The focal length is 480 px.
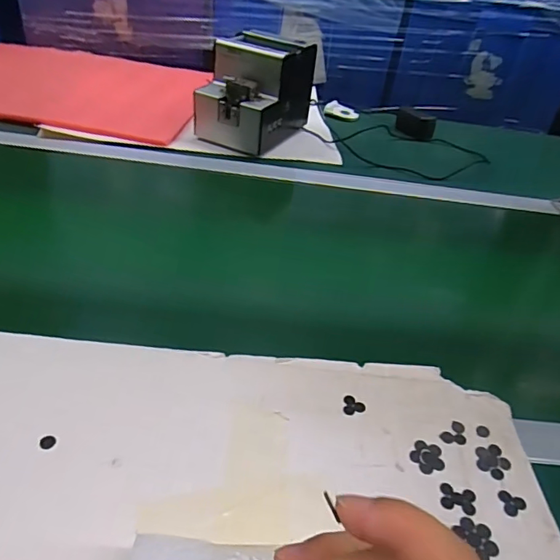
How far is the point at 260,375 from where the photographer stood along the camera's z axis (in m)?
0.410

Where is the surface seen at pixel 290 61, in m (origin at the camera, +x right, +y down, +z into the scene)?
(0.016, -0.333, 0.733)

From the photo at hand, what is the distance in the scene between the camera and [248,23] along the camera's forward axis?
3.404 ft

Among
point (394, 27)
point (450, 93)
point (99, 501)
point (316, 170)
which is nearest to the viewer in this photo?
point (99, 501)

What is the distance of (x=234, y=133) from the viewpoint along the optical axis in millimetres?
758

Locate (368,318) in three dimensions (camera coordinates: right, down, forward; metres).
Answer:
(0.220, 0.096, 1.196)

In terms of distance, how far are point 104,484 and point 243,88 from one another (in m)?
0.603

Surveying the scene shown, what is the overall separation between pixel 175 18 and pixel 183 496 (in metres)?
0.998

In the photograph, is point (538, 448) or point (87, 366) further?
point (538, 448)

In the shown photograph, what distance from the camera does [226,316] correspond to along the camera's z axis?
1235 millimetres

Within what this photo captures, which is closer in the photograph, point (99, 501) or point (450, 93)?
point (99, 501)

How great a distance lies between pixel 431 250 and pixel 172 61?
2.430 feet

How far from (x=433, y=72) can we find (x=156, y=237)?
772 millimetres

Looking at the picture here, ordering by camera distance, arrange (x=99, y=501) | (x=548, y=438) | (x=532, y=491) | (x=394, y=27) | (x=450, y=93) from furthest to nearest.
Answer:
(x=450, y=93)
(x=394, y=27)
(x=548, y=438)
(x=532, y=491)
(x=99, y=501)

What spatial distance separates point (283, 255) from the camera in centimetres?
122.0

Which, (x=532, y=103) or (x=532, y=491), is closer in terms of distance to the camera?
(x=532, y=491)

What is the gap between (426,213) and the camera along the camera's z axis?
3.800 ft

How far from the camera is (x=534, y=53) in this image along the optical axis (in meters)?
1.045

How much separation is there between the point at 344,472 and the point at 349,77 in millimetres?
964

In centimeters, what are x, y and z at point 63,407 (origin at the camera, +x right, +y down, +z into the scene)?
(-16.4, 9.6, 36.4)

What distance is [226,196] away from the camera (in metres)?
1.218

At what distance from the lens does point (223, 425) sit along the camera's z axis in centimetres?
37.1

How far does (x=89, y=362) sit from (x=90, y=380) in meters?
0.017
